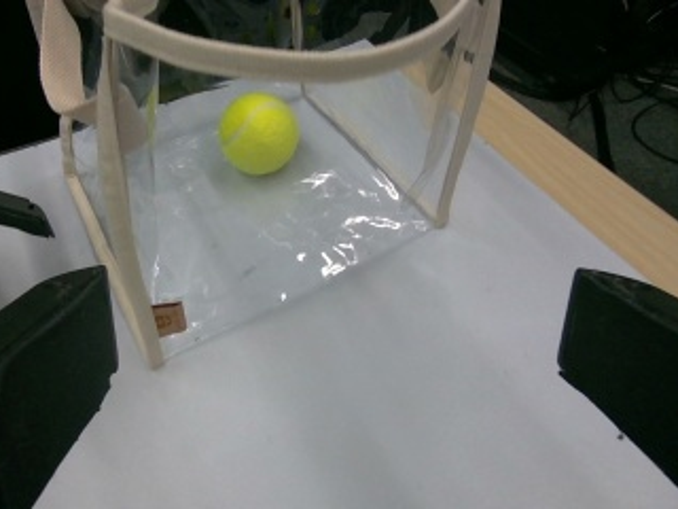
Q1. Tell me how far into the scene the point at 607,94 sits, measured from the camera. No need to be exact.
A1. From the lens, the point at 607,94 is about 161 cm away.

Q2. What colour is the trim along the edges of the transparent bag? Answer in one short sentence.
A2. The trim is beige.

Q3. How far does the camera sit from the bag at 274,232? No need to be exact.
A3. Along the camera's viewing axis, the bag at 274,232 is 37 cm out.

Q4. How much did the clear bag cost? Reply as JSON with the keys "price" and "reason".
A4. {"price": null, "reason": "The photo does not show what the bag cost, so I can't tell."}

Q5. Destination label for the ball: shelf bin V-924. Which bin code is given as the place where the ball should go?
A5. Bin V-924

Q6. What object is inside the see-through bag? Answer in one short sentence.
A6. A tennis ball is inside the see-through bag.

